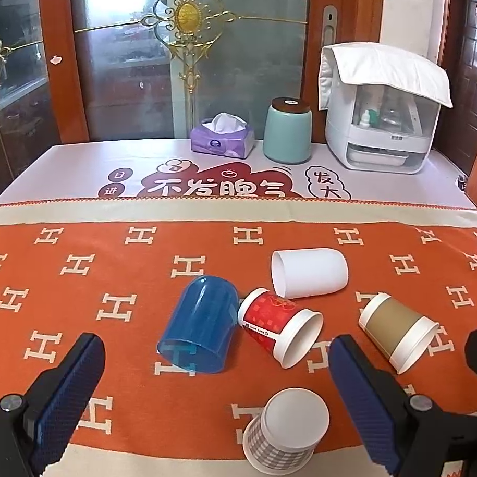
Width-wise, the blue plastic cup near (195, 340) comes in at 7.0 cm.
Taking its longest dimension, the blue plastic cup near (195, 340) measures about 11.9 cm.
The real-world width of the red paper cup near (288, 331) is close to 5.9 cm.
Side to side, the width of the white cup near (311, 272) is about 6.2 cm.
